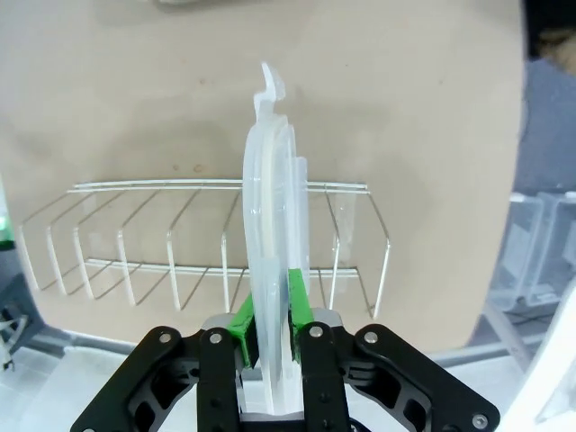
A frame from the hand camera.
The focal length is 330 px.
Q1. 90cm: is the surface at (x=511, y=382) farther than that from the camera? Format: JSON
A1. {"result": true}

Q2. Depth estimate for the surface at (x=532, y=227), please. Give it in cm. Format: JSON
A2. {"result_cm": 121.3}

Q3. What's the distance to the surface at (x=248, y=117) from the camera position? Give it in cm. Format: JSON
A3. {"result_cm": 27.0}

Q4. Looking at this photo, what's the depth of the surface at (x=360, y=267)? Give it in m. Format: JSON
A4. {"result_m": 0.306}

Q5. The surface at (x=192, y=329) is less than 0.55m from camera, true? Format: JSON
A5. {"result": true}

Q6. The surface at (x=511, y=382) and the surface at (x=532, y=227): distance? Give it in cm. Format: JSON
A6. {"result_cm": 102.8}

